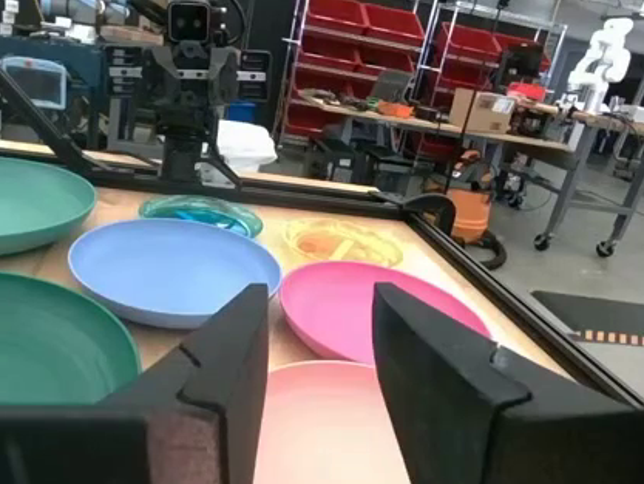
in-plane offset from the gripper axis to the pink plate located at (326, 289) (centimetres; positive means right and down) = [4, 19]
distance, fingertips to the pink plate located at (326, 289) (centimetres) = 40
